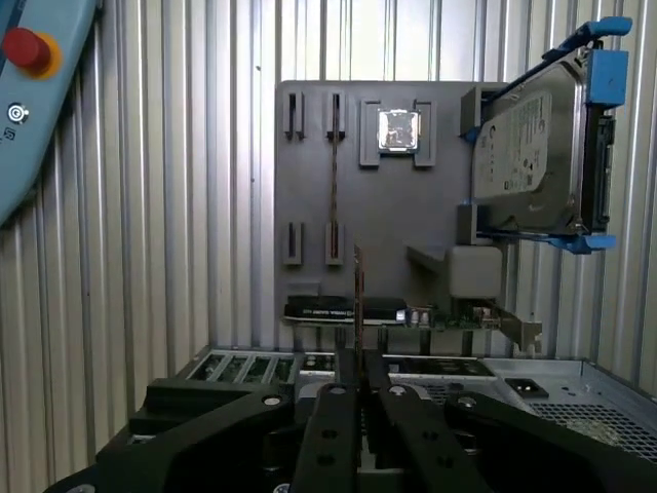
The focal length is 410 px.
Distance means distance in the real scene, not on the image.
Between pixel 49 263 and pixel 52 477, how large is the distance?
0.684 ft

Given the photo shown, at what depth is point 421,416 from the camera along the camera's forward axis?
0.10m

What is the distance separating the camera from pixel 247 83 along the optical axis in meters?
0.35

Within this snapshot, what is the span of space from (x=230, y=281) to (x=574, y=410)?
0.973 ft

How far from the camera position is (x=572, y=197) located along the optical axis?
0.704 feet

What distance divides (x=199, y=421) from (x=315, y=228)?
265 mm

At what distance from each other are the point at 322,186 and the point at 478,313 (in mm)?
165

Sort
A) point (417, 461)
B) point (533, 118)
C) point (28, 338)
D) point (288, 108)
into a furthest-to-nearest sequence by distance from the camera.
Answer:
point (28, 338)
point (288, 108)
point (533, 118)
point (417, 461)

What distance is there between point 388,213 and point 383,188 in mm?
22

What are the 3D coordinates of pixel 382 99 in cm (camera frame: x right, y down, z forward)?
(4.5, -12.9, 34.3)

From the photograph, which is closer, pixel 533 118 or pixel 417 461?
pixel 417 461

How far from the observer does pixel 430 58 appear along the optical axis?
351 mm

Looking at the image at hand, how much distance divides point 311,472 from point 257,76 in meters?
0.34

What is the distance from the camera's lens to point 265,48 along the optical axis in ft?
1.15

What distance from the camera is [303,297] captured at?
318mm

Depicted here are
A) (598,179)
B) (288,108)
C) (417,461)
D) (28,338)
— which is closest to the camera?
(417,461)

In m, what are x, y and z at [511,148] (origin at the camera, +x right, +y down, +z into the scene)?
(0.125, -0.071, 0.277)

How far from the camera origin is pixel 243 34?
0.35 meters

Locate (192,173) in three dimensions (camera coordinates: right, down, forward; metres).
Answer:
(-0.122, -0.070, 0.361)

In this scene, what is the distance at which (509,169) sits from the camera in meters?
0.28

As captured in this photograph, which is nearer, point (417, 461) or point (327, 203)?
point (417, 461)

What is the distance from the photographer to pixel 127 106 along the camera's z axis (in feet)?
1.17

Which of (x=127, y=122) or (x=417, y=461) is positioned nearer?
(x=417, y=461)
